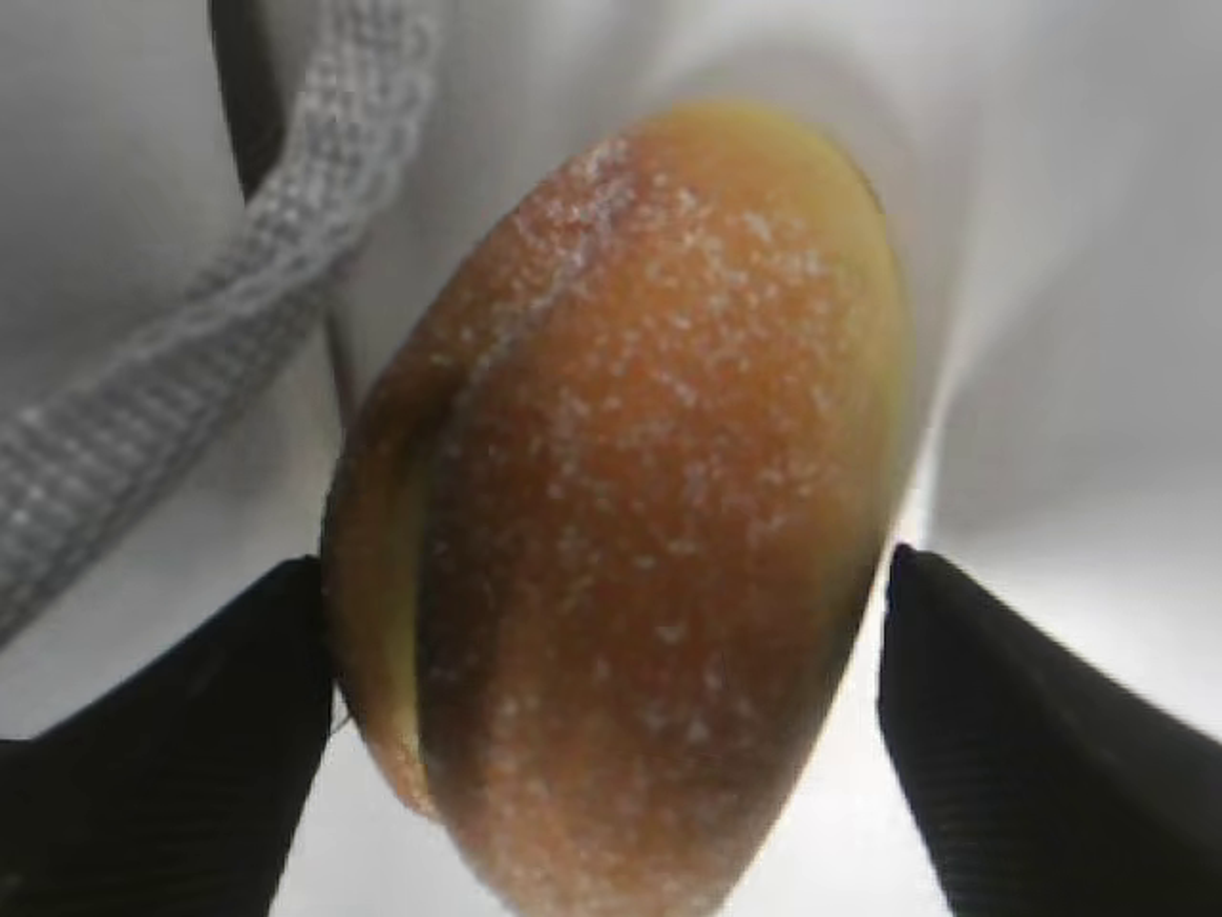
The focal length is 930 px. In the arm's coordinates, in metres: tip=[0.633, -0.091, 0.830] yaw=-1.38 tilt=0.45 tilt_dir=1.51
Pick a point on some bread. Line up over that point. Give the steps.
Bread: at (608, 514)
Where the gripper would land: (607, 621)
Gap right in the image ≈ 0.008 m
Gap up in the image ≈ 0.024 m
Image right, in the arm's axes = (cos(yaw), sin(yaw)) = (cos(-1.38), sin(-1.38)) = (0.190, -0.982)
Image up, in the arm's axes = (-sin(yaw), cos(yaw)) = (0.982, 0.190)
Move = gap right * image right + gap up * image up = 0.008 * (0.190, -0.982) + 0.024 * (0.982, 0.190) = (0.025, -0.003) m
New position = tip + move = (0.633, -0.091) + (0.025, -0.003) = (0.658, -0.094) m
Length of the move = sqrt(0.025^2 + (-0.003)^2) = 0.025 m
Lined up already (within 0.02 m)? 0.025 >= 0.02, so no
